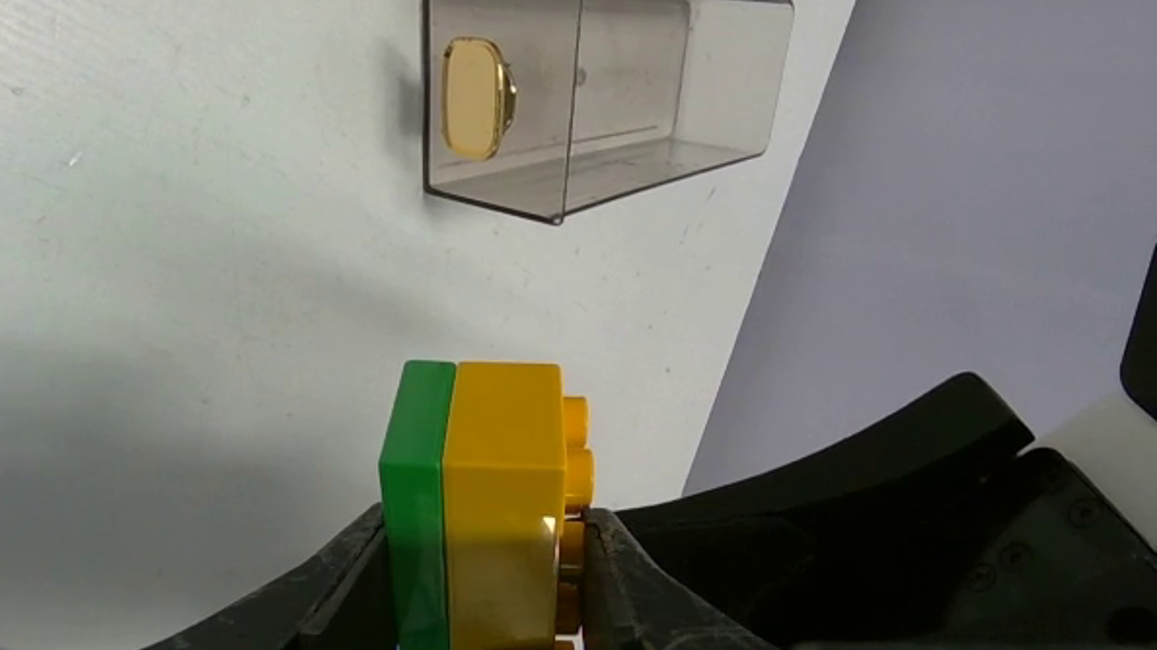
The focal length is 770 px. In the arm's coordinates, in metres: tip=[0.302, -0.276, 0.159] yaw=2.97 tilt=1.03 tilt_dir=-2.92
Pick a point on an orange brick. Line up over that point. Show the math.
Orange brick: pixel (505, 508)
Going straight down, the gripper lands at: (81, 353)
Gap right in the image ≈ -0.016 m, after correcting for the viewing angle (in raw pixels, the point is right of the landing spot)
Gap up in the image ≈ 0.020 m, after correcting for the viewing angle (in raw pixels, the point is below the landing spot)
Image right, in the arm's axes = (cos(yaw), sin(yaw)) = (cos(2.97), sin(2.97)) = (-0.985, 0.171)
Image up, in the arm's axes = (-sin(yaw), cos(yaw)) = (-0.171, -0.985)
Move = gap right × image right + gap up × image up = -0.016 × (-0.985, 0.171) + 0.020 × (-0.171, -0.985) = (0.012, -0.022) m
Goal = tip + move = (0.302, -0.276) + (0.012, -0.022) = (0.314, -0.298) m
Length of the move = √(0.012² + (-0.022)²) = 0.025 m
Already lined up (within 0.02 m)? 0.025 ≥ 0.02, so no
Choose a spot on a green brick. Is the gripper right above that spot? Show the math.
Green brick: pixel (425, 528)
Going straight down, the gripper lands at: (81, 353)
Gap right in the image ≈ -0.023 m, after correcting for the viewing angle (in raw pixels, the point is right of the landing spot)
Gap up in the image ≈ 0.016 m, after correcting for the viewing angle (in raw pixels, the point is below the landing spot)
Image right, in the arm's axes = (cos(yaw), sin(yaw)) = (cos(2.97), sin(2.97)) = (-0.985, 0.171)
Image up, in the arm's axes = (-sin(yaw), cos(yaw)) = (-0.171, -0.985)
Move = gap right × image right + gap up × image up = -0.023 × (-0.985, 0.171) + 0.016 × (-0.171, -0.985) = (0.020, -0.020) m
Goal = tip + move = (0.302, -0.276) + (0.020, -0.020) = (0.322, -0.296) m
Length of the move = √(0.020² + (-0.020)²) = 0.028 m
Lined up (within 0.02 m)? 0.028 ≥ 0.02, so no
